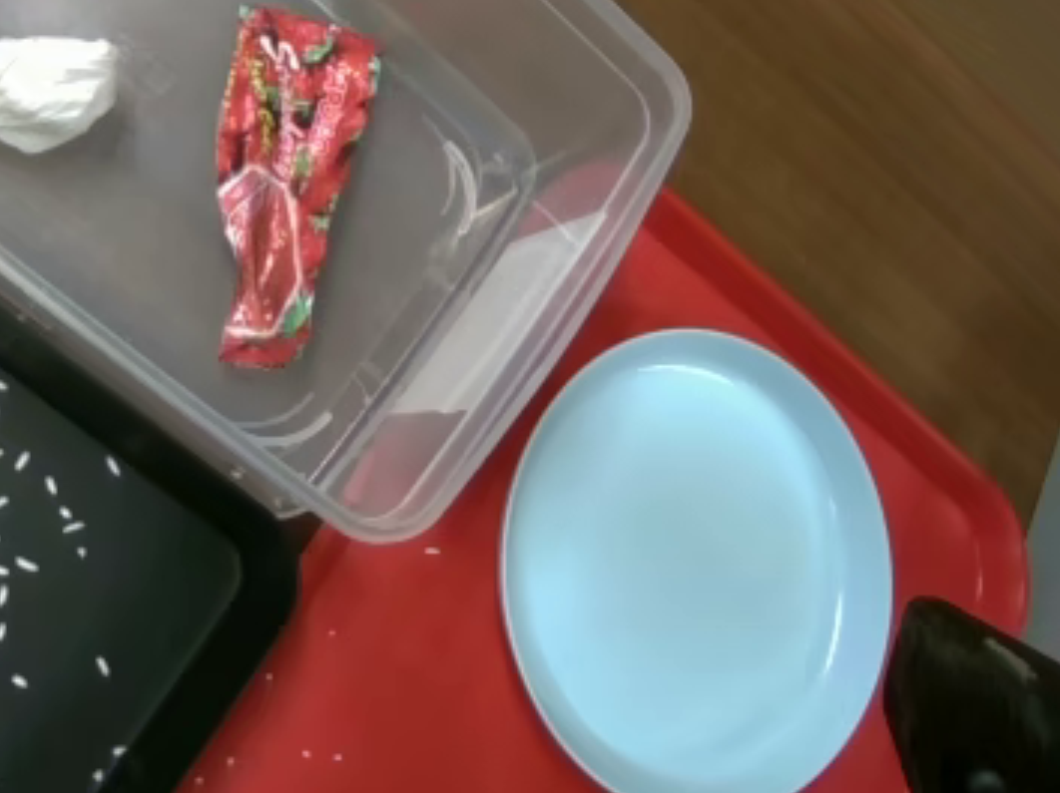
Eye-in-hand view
The true width of the red wrapper is 4.2 centimetres.
In camera coordinates, the red wrapper has a depth of 36.3 centimetres.
The segment joining the black tray at pixel (172, 599) and the red wrapper at pixel (306, 67) has a length of 19.5 centimetres.
